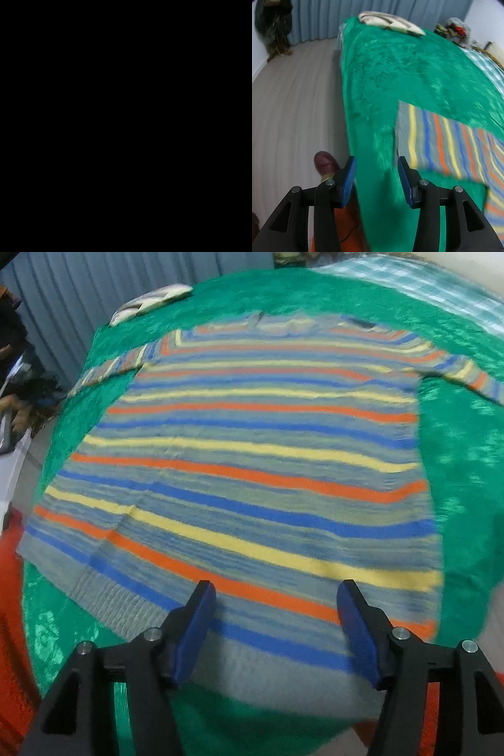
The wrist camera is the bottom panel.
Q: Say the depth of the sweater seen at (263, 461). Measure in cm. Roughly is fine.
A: 18 centimetres
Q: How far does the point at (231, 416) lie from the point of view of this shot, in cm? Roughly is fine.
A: 22 centimetres
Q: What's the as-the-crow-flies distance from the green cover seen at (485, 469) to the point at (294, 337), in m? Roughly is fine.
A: 0.31 metres
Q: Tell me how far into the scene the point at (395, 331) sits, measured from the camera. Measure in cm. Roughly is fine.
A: 29 centimetres
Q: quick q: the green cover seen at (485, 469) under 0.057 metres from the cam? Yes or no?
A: no
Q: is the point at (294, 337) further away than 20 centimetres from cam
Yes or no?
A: yes
